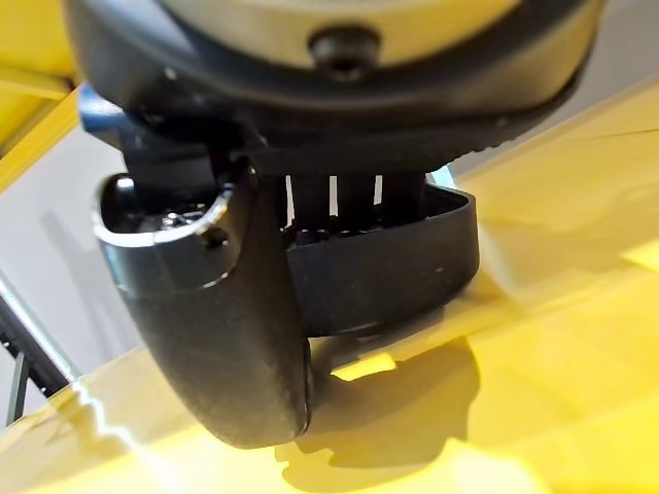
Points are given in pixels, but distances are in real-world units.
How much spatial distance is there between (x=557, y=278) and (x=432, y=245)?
4.6 cm

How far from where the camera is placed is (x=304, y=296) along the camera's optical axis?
0.10 metres

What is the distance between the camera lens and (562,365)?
7.6cm

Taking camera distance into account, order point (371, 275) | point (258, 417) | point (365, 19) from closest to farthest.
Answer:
point (365, 19)
point (258, 417)
point (371, 275)

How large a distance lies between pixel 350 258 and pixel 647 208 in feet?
0.38

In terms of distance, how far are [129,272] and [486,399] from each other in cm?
8.4

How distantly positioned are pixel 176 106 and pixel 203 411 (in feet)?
0.20

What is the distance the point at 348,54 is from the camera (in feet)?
0.15

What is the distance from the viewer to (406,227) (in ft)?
0.32

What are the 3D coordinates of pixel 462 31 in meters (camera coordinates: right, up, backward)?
(0.019, 0.031, -0.043)

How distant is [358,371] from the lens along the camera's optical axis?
0.371ft

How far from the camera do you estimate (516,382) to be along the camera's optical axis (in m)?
0.08

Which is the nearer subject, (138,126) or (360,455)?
(138,126)

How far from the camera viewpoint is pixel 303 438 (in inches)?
3.78

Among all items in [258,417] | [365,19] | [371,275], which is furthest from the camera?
[371,275]

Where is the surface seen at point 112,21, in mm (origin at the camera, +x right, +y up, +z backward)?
(-31, 34, -45)

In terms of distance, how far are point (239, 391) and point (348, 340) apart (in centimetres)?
7.4

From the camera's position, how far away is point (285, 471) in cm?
8.9

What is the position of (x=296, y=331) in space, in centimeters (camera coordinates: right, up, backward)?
(-0.7, -1.7, -7.0)

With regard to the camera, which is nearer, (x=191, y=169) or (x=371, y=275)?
(x=191, y=169)

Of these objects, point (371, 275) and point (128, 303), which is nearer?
point (128, 303)

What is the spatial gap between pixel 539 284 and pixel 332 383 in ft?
0.27

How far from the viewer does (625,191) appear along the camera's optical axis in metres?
0.13
